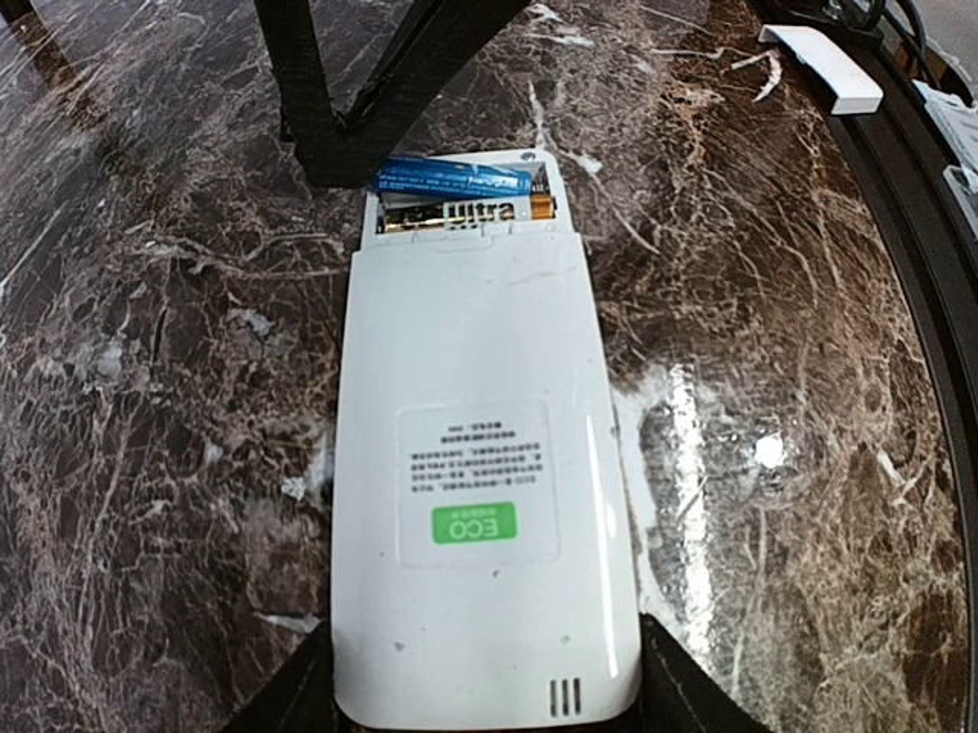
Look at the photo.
Q: how far do the fingers have to go forward to get to the blue battery
A: 74 mm
Q: Up-down offset from the TCP line to the blue battery, per the wrist camera?
A: Up: 80 mm
Q: Is the gripper to the left of the blue battery in the image?
A: No
